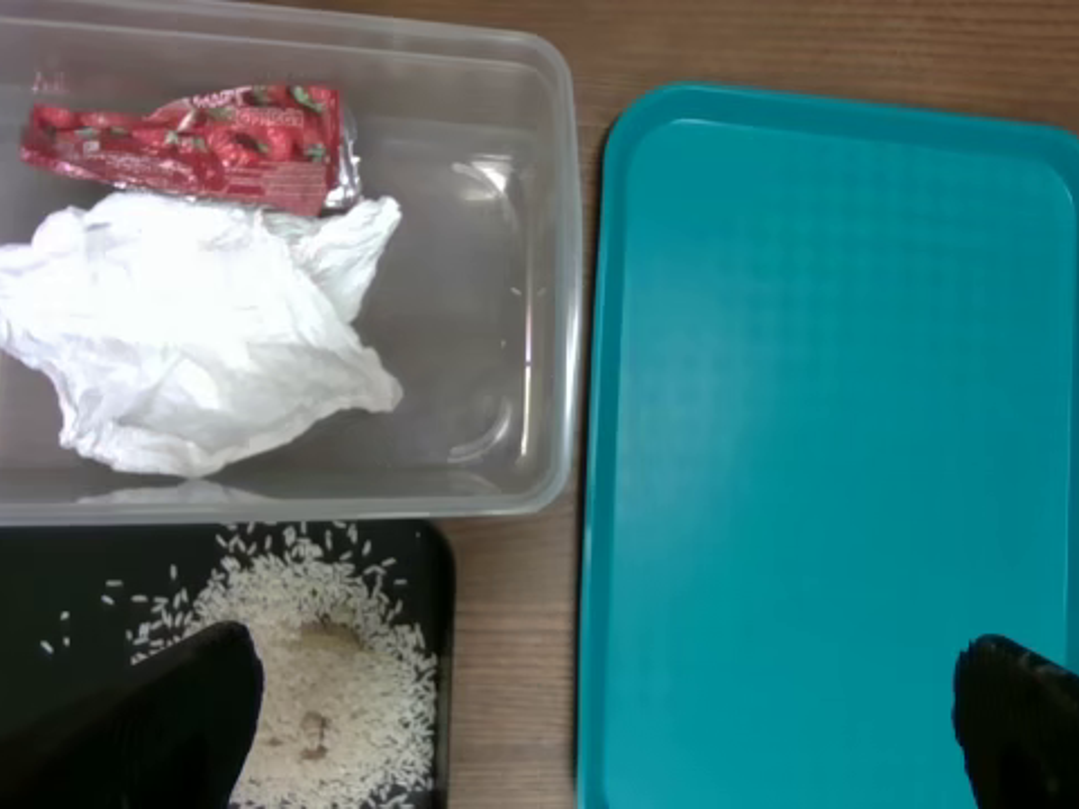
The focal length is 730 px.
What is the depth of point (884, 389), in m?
0.412
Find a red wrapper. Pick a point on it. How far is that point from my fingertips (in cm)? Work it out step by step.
Where the fingertips would meet: pixel (603, 665), depth ≈ 9.5 cm
Red wrapper: pixel (241, 144), depth ≈ 32.5 cm
Ahead = object depth - fingertip depth = 32.5 - 9.5 = 23.0 cm
Right of the fingertips ≈ -16.5 cm
Down from the fingertips ≈ -15.1 cm
Straight-line distance = √(ahead² + right² + down²) = √(23.0² + (-16.5)² + (-15.1)²) = 32.1 cm
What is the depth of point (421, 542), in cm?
36.6
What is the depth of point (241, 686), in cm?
9.2
